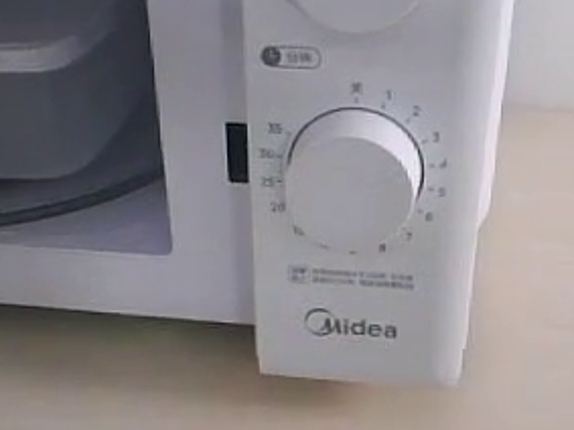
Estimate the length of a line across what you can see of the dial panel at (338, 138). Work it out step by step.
Actual span ≈ 7.9 cm
Edges: (250, 138), (493, 138)
Span in the image = 493 - 250 = 243 px
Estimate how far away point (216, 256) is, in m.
0.399
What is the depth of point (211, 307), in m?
0.415
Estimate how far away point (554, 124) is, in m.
0.610
